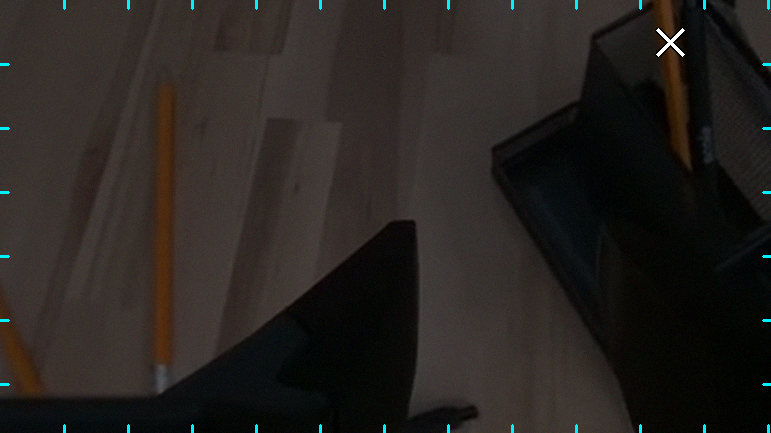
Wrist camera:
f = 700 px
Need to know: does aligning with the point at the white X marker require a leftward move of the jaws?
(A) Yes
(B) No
(B) No
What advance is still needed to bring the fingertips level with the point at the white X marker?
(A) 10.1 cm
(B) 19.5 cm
(B) 19.5 cm
